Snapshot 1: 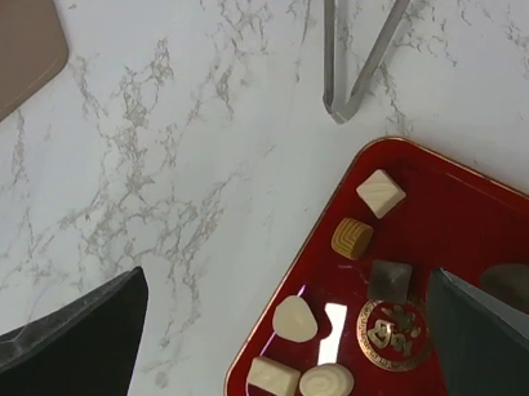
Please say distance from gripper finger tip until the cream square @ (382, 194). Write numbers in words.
nine inches
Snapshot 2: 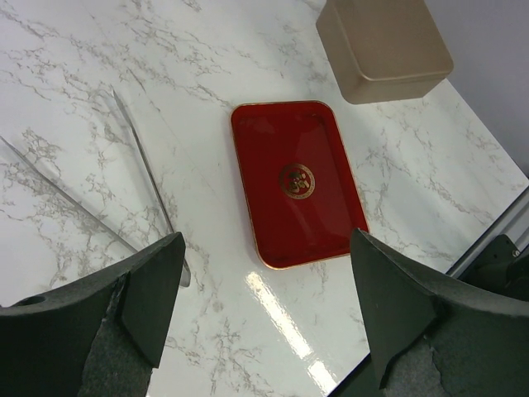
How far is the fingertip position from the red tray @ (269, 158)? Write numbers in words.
thirteen inches
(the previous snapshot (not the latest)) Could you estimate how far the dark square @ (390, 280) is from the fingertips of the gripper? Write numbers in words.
eight inches
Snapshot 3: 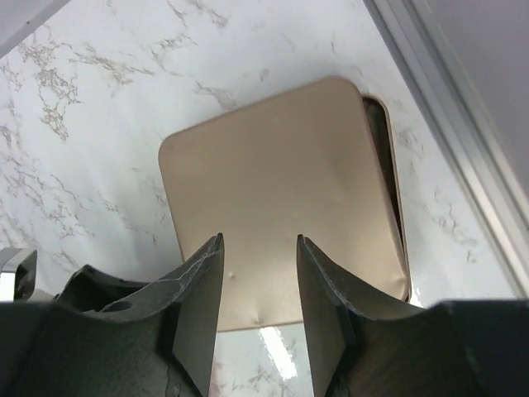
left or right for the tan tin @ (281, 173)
right
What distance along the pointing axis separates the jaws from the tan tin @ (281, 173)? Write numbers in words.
four inches
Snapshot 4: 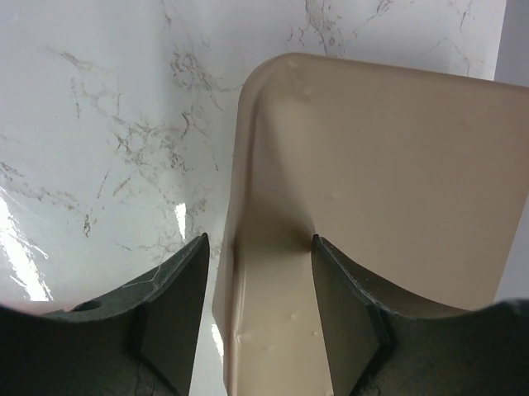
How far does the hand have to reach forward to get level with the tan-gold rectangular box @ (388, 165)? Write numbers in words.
one inch
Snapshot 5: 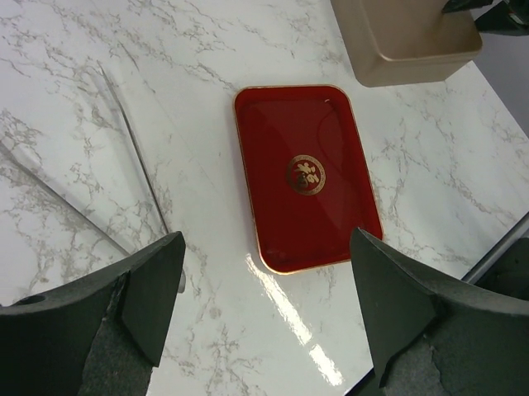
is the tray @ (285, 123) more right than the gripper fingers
yes
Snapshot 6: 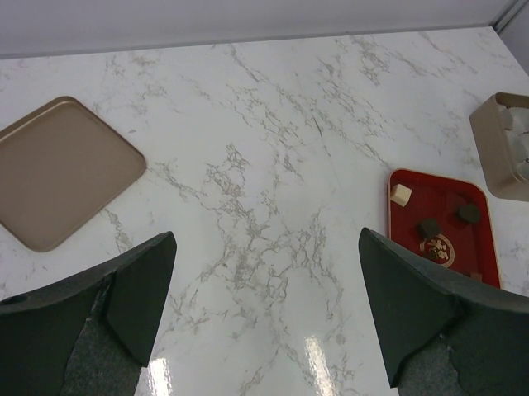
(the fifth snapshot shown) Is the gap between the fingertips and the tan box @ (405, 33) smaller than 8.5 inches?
no
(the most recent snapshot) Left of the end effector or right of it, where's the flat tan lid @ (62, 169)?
left
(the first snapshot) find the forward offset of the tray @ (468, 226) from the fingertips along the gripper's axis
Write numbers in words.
five inches
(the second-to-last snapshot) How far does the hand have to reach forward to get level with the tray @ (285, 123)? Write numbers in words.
eleven inches
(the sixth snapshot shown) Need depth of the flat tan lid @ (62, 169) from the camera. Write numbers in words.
eighteen inches
